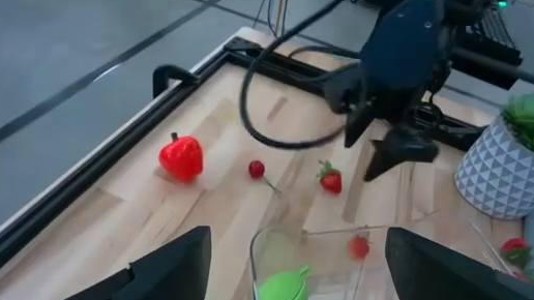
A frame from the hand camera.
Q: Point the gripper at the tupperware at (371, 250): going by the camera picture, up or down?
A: down
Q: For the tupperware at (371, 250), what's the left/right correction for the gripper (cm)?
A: 12.3 cm right
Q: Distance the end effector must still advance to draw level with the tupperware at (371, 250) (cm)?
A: 29.2 cm
